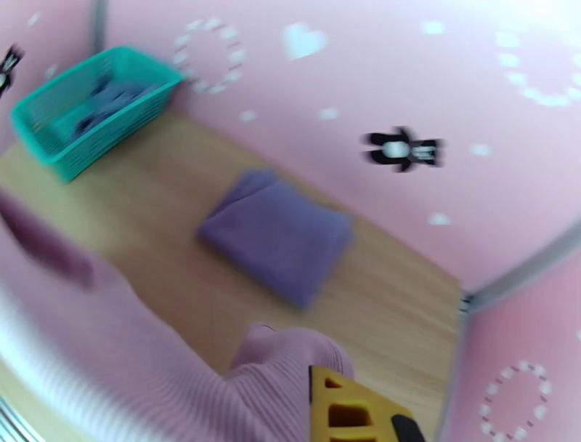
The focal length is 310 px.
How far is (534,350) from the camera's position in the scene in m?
0.41

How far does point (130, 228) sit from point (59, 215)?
0.494ft

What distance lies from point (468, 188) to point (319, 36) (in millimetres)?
381

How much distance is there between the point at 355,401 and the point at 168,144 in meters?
0.62

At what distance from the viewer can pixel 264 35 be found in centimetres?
45.3

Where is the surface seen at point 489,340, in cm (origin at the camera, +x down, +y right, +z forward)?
(24.9, 42.5, 55.0)

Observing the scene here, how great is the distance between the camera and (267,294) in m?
0.49

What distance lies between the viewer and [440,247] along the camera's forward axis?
0.63 m

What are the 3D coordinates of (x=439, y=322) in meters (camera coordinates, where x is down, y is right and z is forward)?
(0.197, 0.296, 0.580)

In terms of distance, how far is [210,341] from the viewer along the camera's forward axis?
414mm

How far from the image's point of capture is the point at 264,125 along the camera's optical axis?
0.59 m

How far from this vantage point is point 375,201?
24.40 inches

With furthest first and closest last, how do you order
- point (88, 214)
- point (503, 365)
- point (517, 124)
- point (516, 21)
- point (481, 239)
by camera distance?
1. point (481, 239)
2. point (503, 365)
3. point (88, 214)
4. point (517, 124)
5. point (516, 21)

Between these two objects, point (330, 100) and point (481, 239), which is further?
point (481, 239)

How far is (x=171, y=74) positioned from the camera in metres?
0.54

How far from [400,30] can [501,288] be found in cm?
58.6

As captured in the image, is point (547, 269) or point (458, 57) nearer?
point (458, 57)

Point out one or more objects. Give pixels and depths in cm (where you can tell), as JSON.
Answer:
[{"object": "green mesh basket", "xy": [87, 110]}, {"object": "bluish cloth", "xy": [109, 102], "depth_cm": 51.6}, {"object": "folded grey-lavender garment", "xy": [279, 237], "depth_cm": 52.2}]
